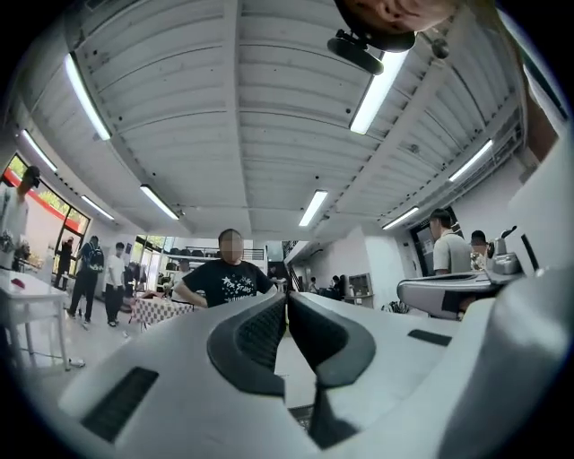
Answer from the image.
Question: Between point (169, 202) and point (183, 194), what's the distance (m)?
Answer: 0.612

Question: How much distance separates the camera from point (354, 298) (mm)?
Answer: 3307

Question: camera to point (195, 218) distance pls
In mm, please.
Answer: 3284

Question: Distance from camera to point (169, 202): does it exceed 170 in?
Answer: no

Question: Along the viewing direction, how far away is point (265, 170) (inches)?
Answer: 82.4

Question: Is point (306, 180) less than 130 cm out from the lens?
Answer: no

